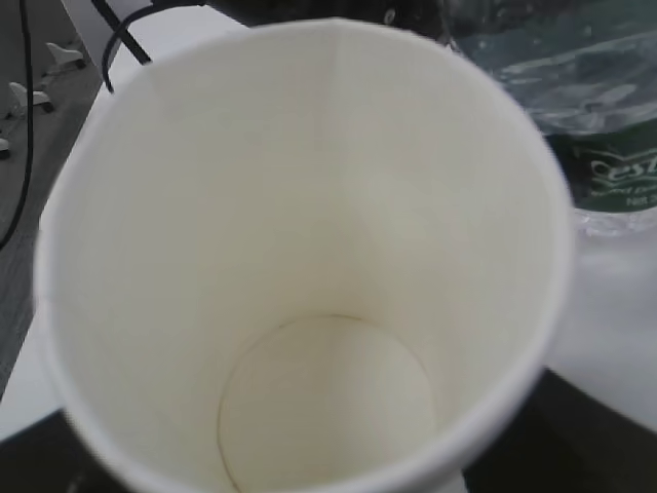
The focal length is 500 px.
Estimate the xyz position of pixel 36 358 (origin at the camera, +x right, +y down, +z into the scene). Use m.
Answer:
(-0.146, 0.065, 0.252)

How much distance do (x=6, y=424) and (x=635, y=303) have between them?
0.904ft

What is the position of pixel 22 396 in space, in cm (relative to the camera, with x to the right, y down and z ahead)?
(-14.4, 7.9, 23.7)

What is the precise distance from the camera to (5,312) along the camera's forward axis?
1.208m

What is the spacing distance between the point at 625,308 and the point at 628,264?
25 millimetres

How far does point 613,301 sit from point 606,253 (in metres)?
0.027

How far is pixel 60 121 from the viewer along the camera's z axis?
1941 millimetres

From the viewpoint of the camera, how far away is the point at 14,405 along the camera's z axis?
9.21 inches

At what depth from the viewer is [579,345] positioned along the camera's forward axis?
19.6cm

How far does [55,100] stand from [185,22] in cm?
178.9

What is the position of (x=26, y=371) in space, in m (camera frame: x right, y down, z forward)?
(-0.148, 0.070, 0.247)

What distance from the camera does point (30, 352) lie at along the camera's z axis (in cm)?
25.6

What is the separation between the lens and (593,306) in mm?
208

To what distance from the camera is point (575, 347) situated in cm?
19.6

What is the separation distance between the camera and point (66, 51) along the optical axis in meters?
2.253

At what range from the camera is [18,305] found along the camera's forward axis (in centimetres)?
121.9
